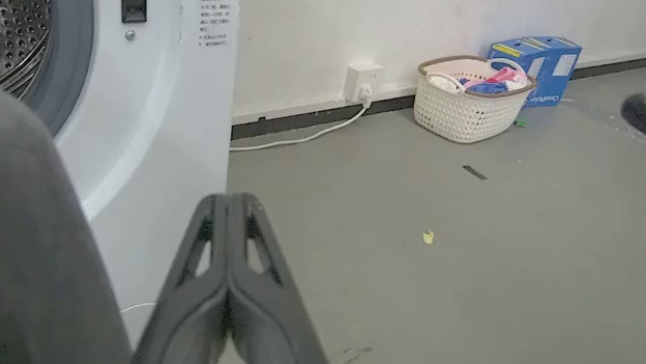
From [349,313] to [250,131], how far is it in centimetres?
56.4

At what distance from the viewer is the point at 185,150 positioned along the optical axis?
0.492 meters

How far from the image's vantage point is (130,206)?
0.486 m

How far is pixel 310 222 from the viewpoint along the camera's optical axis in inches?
39.69

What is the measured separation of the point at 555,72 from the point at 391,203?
2.733ft

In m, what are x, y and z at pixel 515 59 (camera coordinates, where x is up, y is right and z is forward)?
(0.344, 0.530, 1.513)

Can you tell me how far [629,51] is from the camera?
1.981 metres

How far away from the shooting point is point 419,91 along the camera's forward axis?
1421 mm

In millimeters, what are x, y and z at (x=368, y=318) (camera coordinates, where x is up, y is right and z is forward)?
(-219, 67, 828)

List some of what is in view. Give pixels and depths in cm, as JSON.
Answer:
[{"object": "blue box", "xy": [542, 63], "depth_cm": 156.7}]

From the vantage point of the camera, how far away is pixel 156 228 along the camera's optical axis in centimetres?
52.1

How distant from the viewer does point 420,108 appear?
1441mm

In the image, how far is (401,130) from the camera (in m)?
1.415

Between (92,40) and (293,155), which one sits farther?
(293,155)

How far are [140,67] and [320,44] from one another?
0.832 meters

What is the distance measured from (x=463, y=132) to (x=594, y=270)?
47.9 centimetres

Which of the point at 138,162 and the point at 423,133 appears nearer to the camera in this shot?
the point at 138,162

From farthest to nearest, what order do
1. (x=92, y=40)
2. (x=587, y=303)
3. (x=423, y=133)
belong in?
(x=423, y=133) > (x=587, y=303) > (x=92, y=40)
